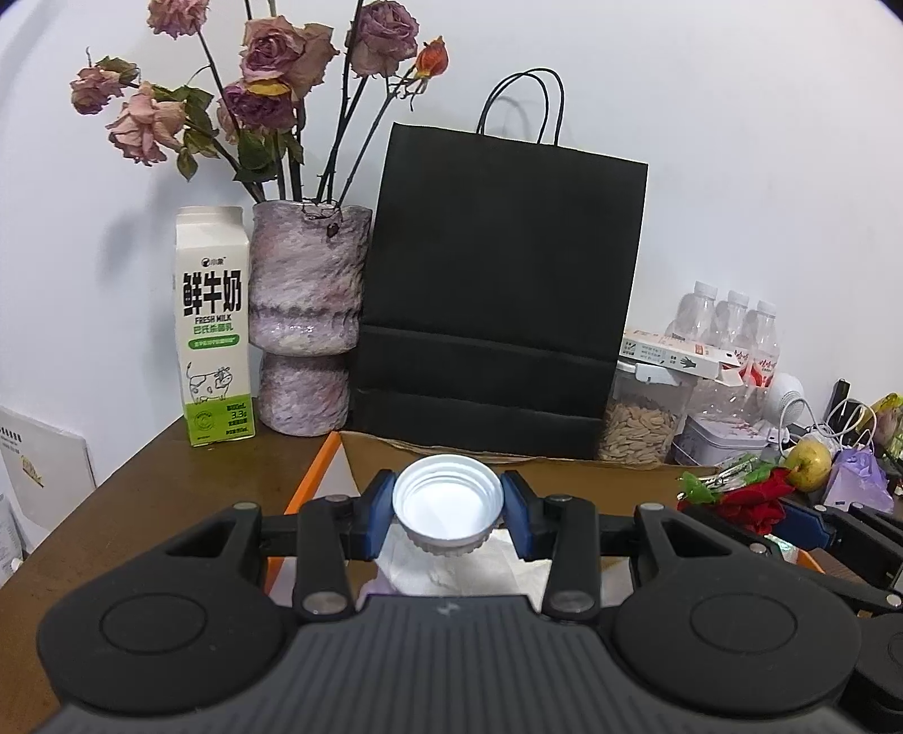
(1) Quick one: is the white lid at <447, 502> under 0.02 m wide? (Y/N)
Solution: N
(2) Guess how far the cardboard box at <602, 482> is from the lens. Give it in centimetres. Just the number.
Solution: 30.9
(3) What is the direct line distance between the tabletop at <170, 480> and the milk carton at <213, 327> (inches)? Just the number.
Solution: 5.7
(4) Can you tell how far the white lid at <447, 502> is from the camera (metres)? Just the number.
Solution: 0.131
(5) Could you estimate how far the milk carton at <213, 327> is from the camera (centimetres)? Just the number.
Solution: 34.5
